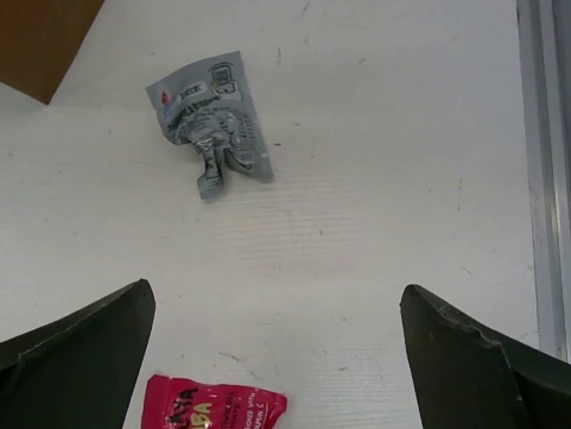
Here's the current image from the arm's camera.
Q: Depth to the metal rail near (539, 128), please. In centimeters, please. Answer in a sentence.
A: The z-distance from the camera to the metal rail near (539, 128) is 35.7 cm.
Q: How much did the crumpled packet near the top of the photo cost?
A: Can't tell from the photo
Q: Camera distance of the spot at (175, 33)? In centimeters, please. Answer in a sentence.
A: The depth at the spot at (175, 33) is 36.7 cm.
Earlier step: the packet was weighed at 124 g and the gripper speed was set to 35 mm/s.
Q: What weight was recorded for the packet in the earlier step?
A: 124 g
Q: Camera-to-grey packet near (213, 122) range? In centimeters, please. Answer in a sentence.
A: In this image, the depth of the grey packet near (213, 122) is roughly 33.2 cm.
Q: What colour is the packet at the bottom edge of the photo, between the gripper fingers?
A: The packet is red.
Q: The grey packet near (213, 122) to the spot at (141, 151), how far? In centimeters, please. Answer in a sentence.
A: The vector from the grey packet near (213, 122) to the spot at (141, 151) has a length of 6.5 cm.
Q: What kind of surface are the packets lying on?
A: A flat, scuffed whitish surface
